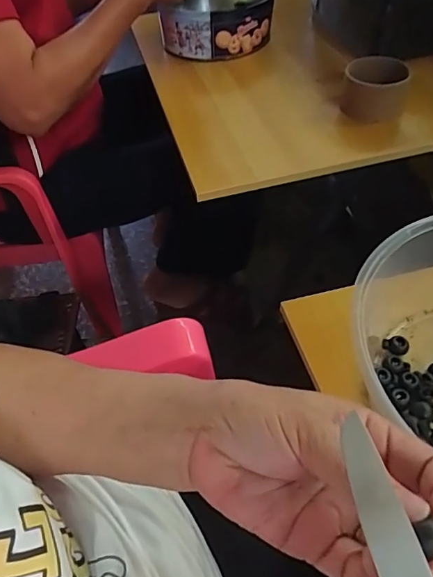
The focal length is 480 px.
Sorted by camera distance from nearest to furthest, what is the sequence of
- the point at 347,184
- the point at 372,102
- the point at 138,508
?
the point at 138,508 < the point at 372,102 < the point at 347,184

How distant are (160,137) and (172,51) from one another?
0.487ft

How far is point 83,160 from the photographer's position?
80.2 centimetres

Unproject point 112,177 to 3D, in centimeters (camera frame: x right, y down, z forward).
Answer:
(-18.5, -19.8, 83.1)

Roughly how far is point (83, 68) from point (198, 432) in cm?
53.1

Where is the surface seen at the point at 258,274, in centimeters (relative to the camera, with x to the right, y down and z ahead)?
(9.2, -3.3, 107.6)

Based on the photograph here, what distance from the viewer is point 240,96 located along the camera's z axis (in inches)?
28.48

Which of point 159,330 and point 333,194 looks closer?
point 159,330

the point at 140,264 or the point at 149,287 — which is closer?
the point at 149,287

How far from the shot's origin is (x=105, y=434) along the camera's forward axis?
27.3 centimetres

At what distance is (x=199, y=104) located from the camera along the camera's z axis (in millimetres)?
702

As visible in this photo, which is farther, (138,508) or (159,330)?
(159,330)

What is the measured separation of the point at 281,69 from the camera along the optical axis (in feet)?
2.62

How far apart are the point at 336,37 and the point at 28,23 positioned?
501mm

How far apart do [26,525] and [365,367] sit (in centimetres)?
22.1

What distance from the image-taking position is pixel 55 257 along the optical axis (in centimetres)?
85.9

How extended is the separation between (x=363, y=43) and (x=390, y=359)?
57.8 centimetres

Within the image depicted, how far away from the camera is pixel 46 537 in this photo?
219mm

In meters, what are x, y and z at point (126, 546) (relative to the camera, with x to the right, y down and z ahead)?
(-0.060, 0.171, 0.323)

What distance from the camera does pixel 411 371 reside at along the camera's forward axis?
1.222 feet

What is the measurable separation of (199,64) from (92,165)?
248 millimetres

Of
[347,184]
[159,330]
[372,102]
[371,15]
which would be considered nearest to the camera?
[159,330]

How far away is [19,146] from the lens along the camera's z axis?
0.71 metres
